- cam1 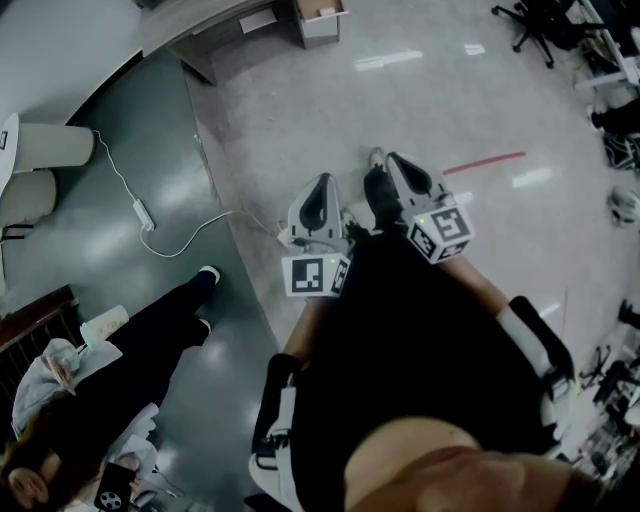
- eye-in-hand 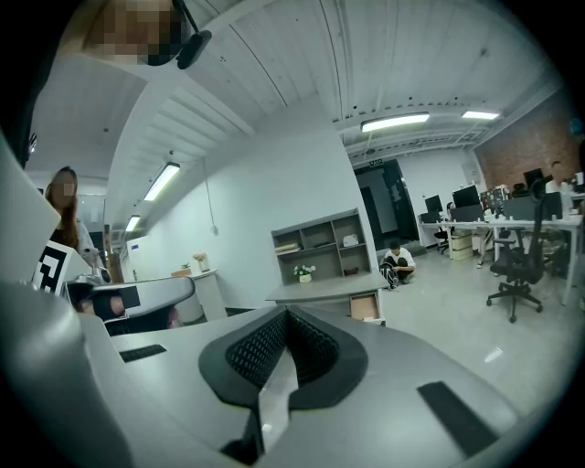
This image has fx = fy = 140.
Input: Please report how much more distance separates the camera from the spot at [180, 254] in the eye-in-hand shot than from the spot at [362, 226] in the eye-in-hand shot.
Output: Just about 3.5 feet.
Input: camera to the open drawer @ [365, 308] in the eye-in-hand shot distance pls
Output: Roughly 2.8 feet.
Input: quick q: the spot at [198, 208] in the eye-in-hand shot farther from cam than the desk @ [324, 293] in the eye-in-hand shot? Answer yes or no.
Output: yes
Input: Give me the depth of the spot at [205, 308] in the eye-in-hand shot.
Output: Its depth is about 4.7 feet.
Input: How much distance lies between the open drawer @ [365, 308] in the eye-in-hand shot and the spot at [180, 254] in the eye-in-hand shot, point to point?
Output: Around 9.7 feet, point to point.
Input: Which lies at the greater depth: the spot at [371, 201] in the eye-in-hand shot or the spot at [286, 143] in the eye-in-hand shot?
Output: The spot at [371, 201] in the eye-in-hand shot is farther.
